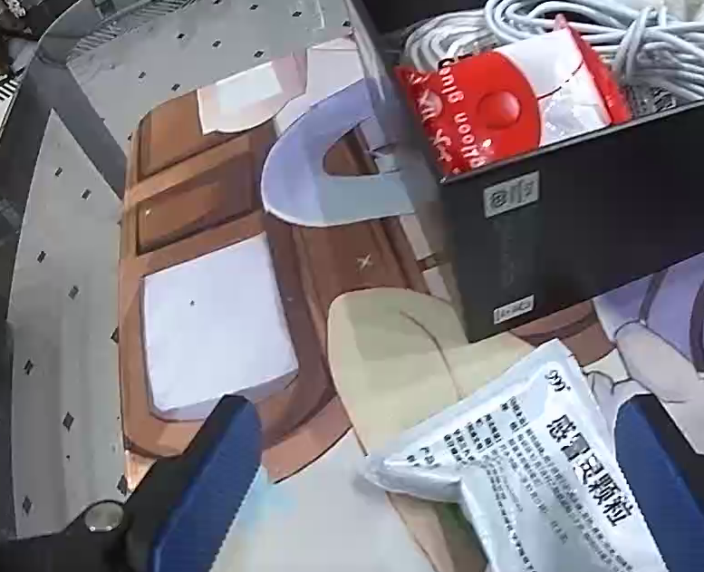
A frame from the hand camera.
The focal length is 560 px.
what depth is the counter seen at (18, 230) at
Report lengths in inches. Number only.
12
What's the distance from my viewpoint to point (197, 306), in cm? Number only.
20
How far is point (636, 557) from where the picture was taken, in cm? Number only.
12
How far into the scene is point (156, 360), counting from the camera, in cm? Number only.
20
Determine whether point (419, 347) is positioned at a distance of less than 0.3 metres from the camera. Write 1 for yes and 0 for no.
1
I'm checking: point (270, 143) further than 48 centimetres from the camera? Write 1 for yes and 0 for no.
0
